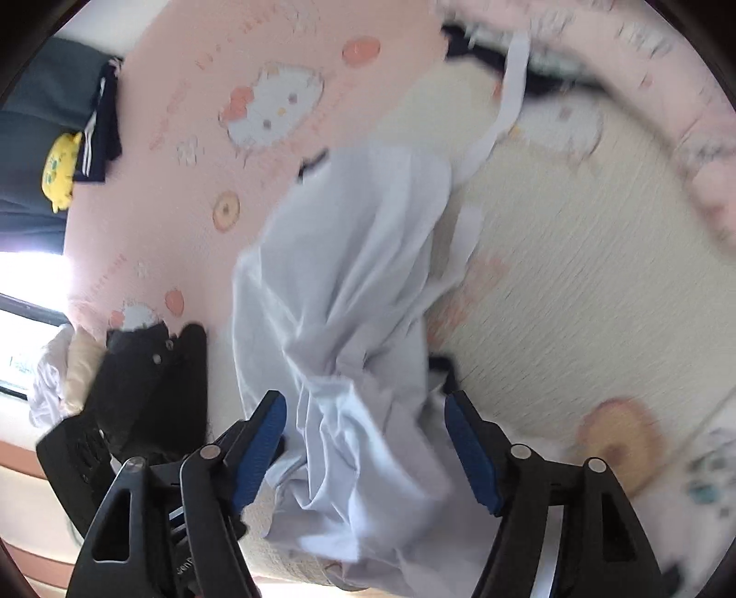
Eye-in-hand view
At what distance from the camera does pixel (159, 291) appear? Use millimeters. 516 mm
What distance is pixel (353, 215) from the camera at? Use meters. 0.159 m
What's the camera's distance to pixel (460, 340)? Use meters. 0.155 m
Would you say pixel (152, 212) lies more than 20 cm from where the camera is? yes
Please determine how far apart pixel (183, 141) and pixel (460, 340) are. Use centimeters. 53.5 cm
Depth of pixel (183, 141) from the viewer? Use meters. 0.353 m
